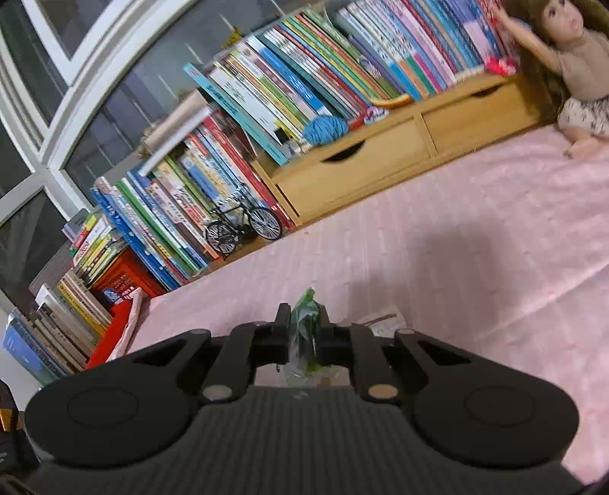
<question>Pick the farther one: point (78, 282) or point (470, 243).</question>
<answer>point (78, 282)</answer>
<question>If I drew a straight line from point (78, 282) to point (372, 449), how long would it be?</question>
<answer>about 0.811 meters</answer>
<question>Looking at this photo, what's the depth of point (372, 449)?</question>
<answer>about 0.039 meters</answer>
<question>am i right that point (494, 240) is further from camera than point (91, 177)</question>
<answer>no</answer>
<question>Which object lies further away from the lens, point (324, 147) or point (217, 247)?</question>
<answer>point (217, 247)</answer>
